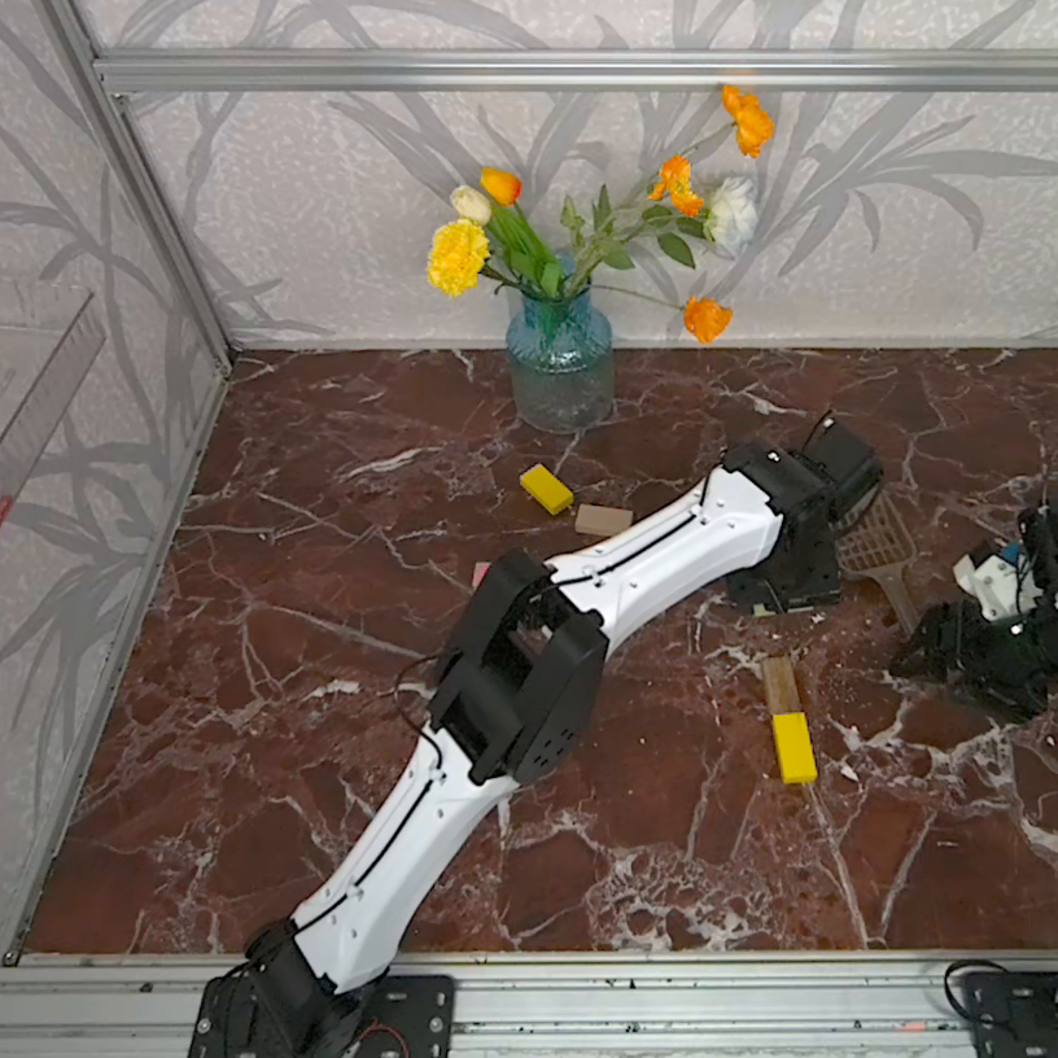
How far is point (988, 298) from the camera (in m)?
1.230
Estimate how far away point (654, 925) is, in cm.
80.3
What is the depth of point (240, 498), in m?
1.093
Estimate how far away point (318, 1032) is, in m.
0.648
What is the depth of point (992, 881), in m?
0.828
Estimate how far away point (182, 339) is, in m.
1.189
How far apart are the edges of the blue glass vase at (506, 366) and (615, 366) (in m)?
0.123
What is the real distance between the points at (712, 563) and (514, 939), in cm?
39.4
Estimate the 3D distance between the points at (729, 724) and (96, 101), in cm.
88.4
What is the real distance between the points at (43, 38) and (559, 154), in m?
0.509
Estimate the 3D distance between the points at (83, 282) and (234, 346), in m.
0.263
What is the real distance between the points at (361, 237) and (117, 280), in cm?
26.8
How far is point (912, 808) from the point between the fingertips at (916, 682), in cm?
11.4
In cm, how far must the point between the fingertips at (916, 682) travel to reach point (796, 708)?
11.6
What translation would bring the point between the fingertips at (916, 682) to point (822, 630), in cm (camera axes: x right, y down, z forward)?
-6.3, -2.4, 11.2
